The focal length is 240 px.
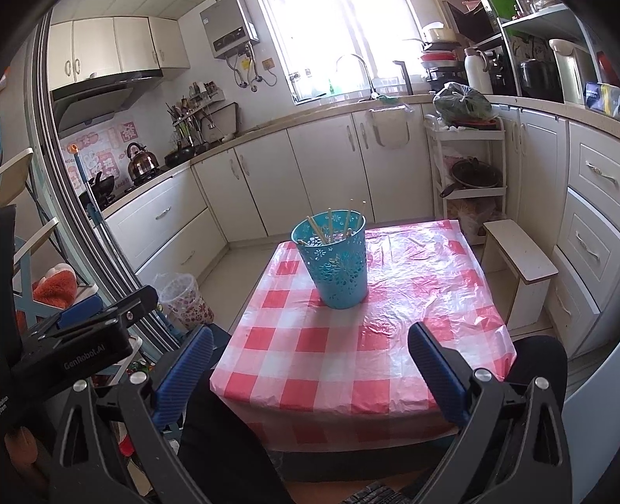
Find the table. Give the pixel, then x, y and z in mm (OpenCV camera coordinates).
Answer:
(330, 350), at (35, 168, 388)

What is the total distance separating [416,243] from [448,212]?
2.084 feet

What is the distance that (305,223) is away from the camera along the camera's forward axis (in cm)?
47.3

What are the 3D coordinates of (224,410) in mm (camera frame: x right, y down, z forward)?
(-159, 291, 352)

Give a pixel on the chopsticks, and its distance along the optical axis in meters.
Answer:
(330, 228), 0.453 meters

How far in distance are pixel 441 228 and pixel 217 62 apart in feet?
6.778

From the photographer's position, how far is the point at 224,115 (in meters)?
1.666

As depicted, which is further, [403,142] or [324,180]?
[324,180]

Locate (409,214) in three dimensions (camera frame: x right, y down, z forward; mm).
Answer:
(591, -228, 1329)

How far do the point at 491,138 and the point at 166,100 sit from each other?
2.493 meters

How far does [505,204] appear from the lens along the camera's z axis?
2.947 ft

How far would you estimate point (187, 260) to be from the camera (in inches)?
55.60

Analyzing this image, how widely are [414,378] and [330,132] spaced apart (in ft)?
3.962

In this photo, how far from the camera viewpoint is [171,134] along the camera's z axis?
177.1 cm

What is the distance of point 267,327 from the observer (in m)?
0.469

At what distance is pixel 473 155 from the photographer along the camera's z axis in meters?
0.975

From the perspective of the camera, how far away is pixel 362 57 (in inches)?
51.47

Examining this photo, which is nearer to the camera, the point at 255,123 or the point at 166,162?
the point at 166,162

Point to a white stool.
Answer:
(522,260)

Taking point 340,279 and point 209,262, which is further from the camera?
point 209,262
